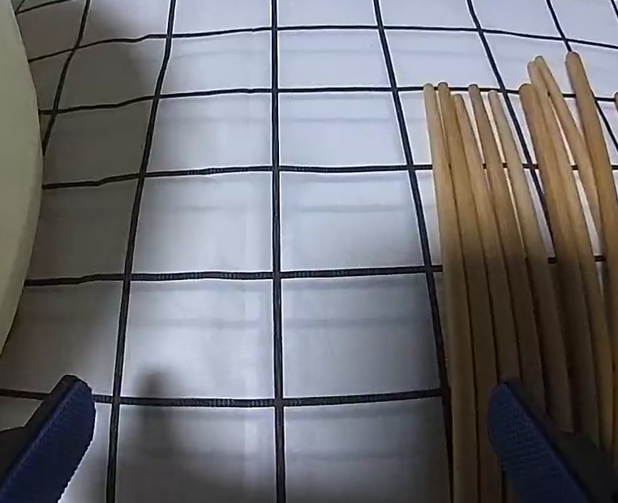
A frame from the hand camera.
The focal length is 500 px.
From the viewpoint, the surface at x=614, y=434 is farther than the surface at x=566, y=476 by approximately 2.0 inches.
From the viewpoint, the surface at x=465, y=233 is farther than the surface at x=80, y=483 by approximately 1.4 inches.
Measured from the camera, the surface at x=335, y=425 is 5.2 inches away.
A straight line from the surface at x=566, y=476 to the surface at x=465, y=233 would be 3.7 inches long.
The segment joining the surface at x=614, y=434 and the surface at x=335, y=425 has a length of 3.4 inches.
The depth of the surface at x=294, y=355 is 5.5 inches.
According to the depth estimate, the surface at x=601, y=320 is 5.6 inches from the camera.
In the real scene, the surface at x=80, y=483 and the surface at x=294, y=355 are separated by 2.9 inches, point to point.
